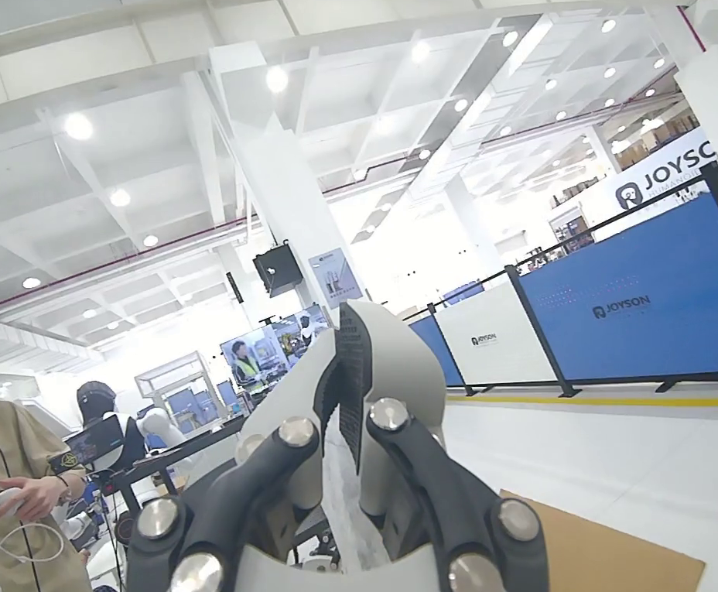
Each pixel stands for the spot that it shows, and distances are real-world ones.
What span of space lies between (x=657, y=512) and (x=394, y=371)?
76.96 inches

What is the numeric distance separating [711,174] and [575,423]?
5.241 feet

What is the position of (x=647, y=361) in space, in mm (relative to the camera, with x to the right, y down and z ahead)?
(1847, 434, 2345)

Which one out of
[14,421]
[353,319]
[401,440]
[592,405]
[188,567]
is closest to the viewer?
[188,567]

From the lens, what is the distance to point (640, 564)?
354mm

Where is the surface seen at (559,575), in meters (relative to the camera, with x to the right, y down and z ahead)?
(0.236, 0.333, 0.419)

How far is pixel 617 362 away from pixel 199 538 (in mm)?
3103

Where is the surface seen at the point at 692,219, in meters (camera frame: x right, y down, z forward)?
(1.690, -0.381, 1.850)

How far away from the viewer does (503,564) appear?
6.1 cm

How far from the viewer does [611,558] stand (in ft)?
1.25

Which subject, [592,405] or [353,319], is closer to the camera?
[353,319]

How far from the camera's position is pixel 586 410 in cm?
247.1

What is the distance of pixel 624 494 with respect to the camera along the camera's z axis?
158.8cm

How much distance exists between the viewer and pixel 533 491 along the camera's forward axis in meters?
1.93

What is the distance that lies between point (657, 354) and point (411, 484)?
2900 mm

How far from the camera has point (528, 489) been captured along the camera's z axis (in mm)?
1965

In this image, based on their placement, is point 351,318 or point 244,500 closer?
point 244,500

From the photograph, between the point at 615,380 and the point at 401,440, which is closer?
the point at 401,440

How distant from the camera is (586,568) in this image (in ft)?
1.30

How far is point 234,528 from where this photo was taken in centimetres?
6.3

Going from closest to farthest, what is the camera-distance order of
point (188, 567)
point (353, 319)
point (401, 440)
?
point (188, 567) → point (401, 440) → point (353, 319)

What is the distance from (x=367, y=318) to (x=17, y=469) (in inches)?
46.89
